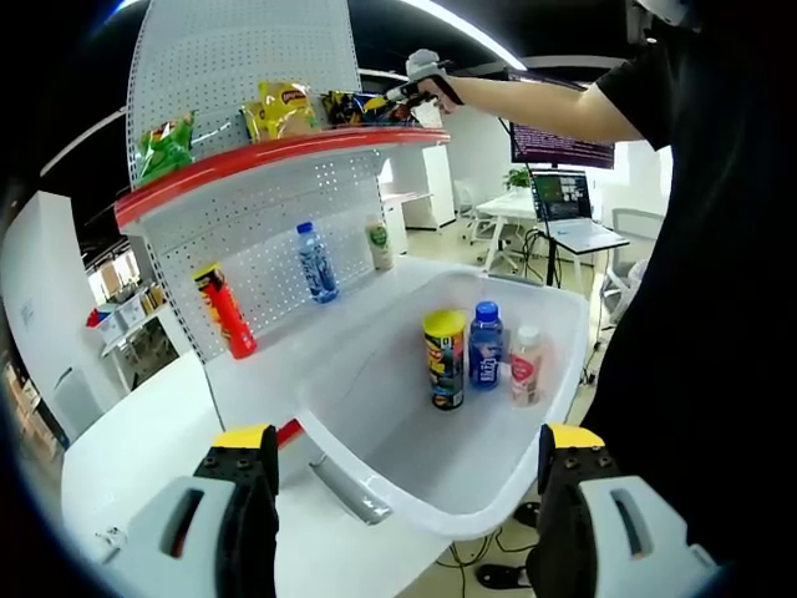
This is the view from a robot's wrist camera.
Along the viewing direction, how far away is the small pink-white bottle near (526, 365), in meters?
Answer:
0.419m.
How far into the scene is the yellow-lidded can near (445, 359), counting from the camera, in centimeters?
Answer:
42.8cm.
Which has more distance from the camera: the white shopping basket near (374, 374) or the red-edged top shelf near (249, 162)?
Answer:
The white shopping basket.
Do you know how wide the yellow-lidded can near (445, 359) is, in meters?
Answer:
0.065m.
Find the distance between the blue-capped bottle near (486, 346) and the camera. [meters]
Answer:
0.454m.
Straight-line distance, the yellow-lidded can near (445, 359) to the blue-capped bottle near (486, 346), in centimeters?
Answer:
8.5cm.
